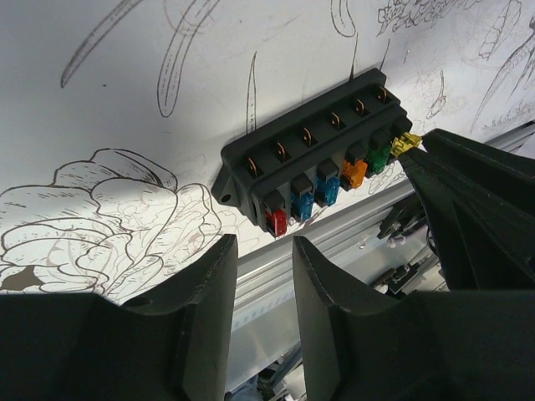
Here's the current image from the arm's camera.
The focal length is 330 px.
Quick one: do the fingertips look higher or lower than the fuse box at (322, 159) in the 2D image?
In the 2D image, the fingertips appear lower than the fuse box at (322, 159).
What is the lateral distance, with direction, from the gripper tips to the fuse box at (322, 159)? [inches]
Around 1.2 inches to the right.
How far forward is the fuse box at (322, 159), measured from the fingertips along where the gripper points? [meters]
About 0.029 meters.
